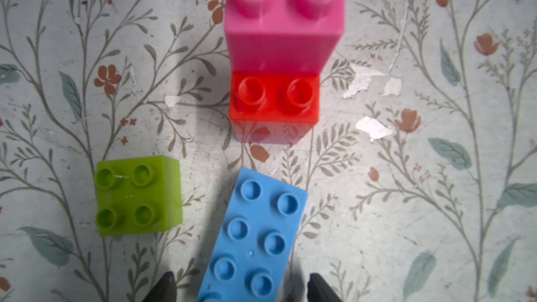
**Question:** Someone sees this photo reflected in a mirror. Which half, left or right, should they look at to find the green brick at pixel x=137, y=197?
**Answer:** right

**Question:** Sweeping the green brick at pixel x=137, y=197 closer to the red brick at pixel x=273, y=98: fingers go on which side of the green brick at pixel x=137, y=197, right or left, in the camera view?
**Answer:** left

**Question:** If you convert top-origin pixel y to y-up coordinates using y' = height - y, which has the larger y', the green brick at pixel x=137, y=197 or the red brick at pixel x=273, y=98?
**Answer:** the red brick

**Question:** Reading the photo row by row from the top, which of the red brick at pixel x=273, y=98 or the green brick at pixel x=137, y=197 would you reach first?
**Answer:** the red brick

